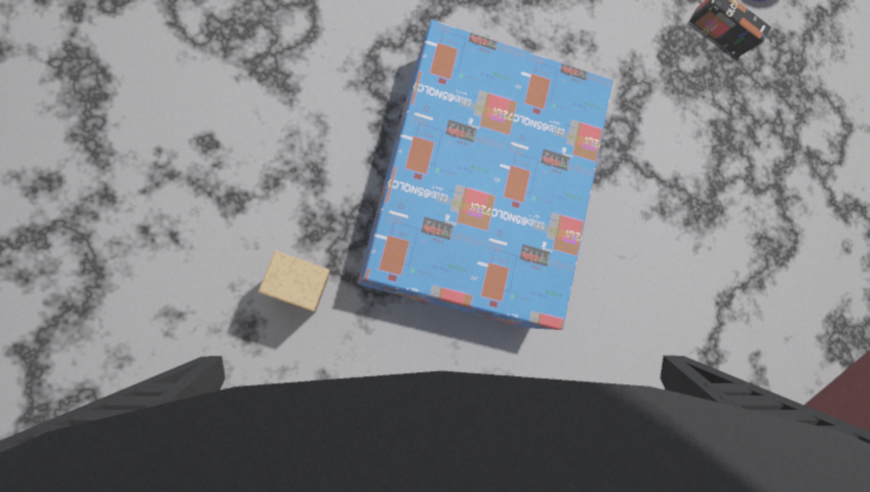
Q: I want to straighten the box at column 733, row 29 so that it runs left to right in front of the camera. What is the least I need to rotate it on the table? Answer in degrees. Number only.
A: 33
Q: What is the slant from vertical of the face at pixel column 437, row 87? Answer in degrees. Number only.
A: 90
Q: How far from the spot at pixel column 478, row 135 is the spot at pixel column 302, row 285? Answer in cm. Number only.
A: 14.3
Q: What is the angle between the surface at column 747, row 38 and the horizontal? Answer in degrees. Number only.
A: 90
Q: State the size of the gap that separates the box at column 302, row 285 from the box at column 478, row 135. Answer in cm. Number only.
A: 2.0
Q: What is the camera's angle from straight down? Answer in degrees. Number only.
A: 13
